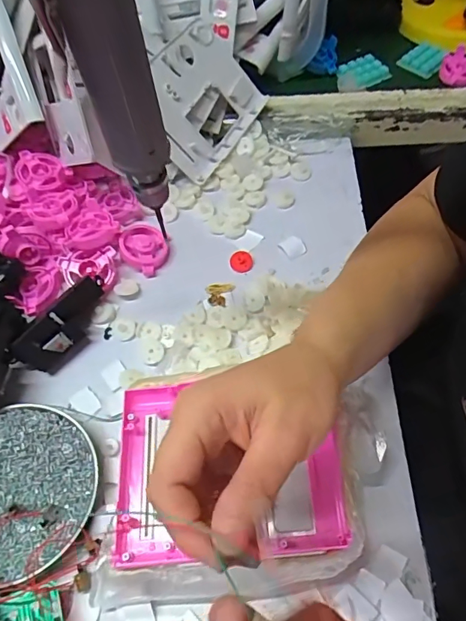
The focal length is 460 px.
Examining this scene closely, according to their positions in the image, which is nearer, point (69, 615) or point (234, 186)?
point (69, 615)

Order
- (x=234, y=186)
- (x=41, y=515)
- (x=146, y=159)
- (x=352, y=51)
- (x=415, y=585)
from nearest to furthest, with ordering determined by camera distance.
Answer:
(x=146, y=159) < (x=415, y=585) < (x=41, y=515) < (x=234, y=186) < (x=352, y=51)

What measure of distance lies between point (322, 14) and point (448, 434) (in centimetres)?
49.5

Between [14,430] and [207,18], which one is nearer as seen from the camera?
[14,430]

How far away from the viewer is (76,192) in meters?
0.53

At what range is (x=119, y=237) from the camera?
0.48 m

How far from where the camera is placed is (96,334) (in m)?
0.45

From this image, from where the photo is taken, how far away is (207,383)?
0.22 metres

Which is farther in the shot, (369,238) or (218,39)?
(218,39)

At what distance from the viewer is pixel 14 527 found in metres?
0.35

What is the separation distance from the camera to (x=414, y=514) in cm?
33.4

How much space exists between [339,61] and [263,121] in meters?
0.16

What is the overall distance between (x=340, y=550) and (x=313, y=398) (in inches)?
5.89

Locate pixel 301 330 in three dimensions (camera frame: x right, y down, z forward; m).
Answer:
(0.041, 0.013, 0.263)

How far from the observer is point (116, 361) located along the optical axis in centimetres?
43.3

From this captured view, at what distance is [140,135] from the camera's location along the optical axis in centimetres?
27.2

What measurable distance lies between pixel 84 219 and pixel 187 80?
7.66 inches

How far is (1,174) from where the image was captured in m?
0.52

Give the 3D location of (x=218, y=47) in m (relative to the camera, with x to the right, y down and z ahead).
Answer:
(-0.014, -0.291, 0.546)

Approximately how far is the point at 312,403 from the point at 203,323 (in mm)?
238

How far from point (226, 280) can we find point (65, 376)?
0.18m

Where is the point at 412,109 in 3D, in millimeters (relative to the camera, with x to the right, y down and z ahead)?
(220, -241, 562)

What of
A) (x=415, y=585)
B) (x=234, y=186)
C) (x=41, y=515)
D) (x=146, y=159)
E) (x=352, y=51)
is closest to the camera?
(x=146, y=159)
